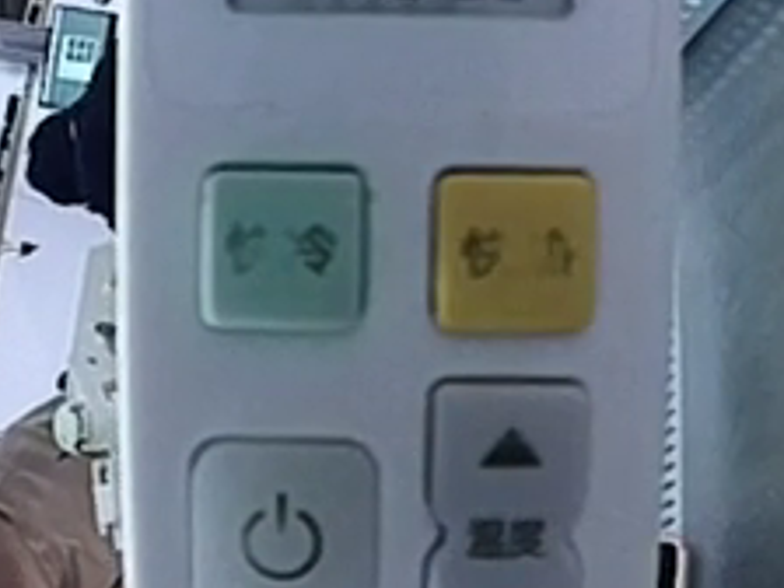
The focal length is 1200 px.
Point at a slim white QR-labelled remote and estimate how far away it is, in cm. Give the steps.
Location: (400, 36)
Edges: (124, 248), (670, 248)
Apparent size = 670 - 124 = 546 px
True size ≈ 3.4 cm
Depth = focal length × true size / apparent size = 1200 × 3.4 / 546 = 7.5 cm
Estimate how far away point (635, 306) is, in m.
0.073
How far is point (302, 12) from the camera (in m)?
0.072
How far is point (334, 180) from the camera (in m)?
0.072
